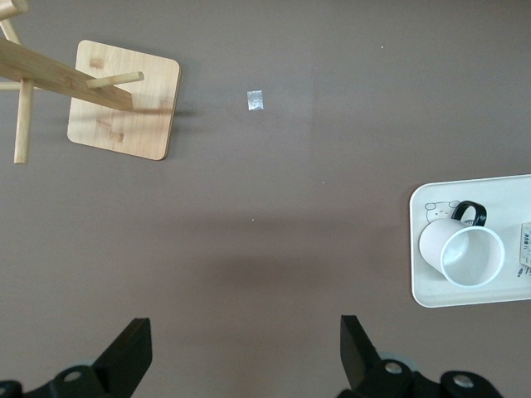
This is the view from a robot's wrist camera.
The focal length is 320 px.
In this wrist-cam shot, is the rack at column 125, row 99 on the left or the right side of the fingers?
Left

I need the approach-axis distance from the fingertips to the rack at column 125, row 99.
Around 33.6 cm

